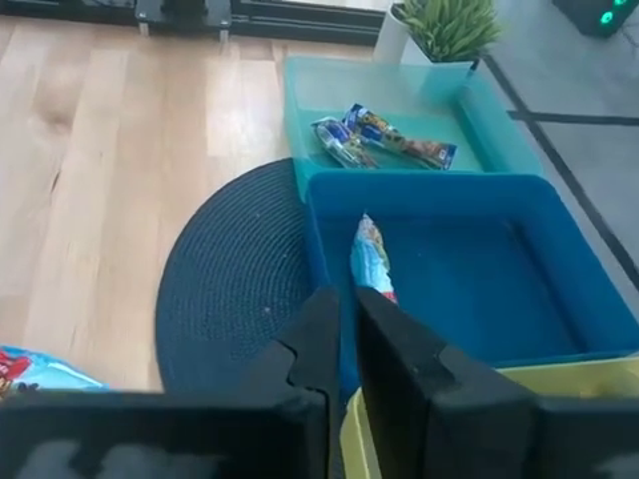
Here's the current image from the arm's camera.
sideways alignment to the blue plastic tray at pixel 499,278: right: 19.6 cm
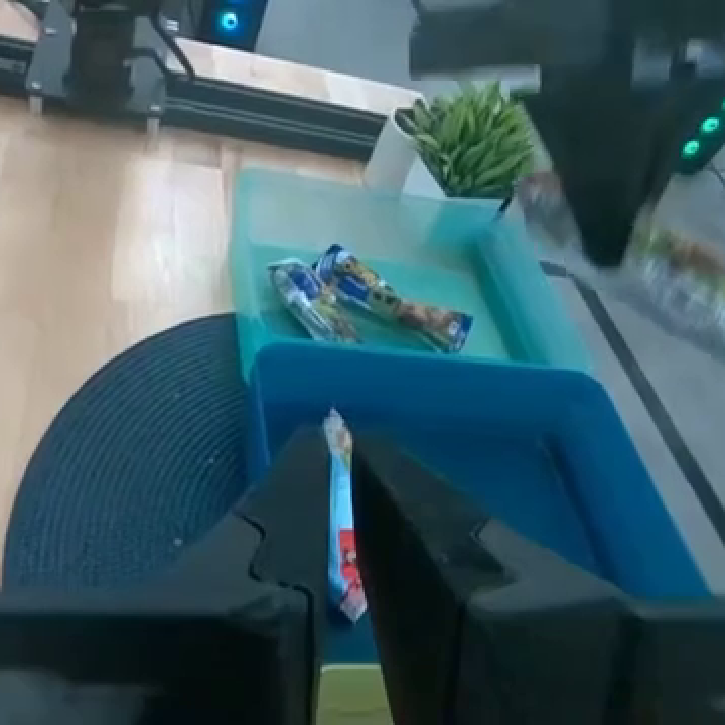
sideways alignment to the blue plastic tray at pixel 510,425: right: 17.1 cm
